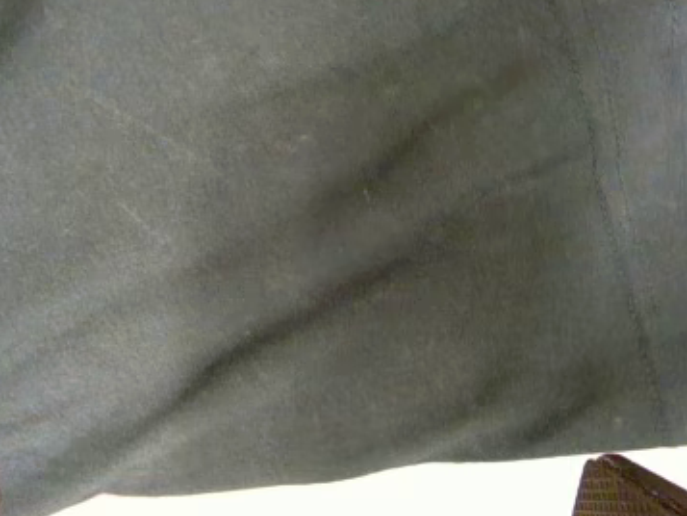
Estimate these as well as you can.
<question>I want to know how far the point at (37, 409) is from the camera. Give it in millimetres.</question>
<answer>Roughly 218 millimetres.</answer>
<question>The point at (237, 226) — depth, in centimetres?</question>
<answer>Roughly 19.6 centimetres.</answer>
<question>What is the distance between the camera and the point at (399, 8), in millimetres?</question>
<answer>Roughly 176 millimetres.</answer>
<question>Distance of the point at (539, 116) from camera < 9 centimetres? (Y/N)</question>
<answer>N.</answer>
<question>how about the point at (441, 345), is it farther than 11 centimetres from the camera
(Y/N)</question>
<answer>Y.</answer>
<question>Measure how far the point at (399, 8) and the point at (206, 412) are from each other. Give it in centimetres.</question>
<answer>Roughly 14.5 centimetres.</answer>
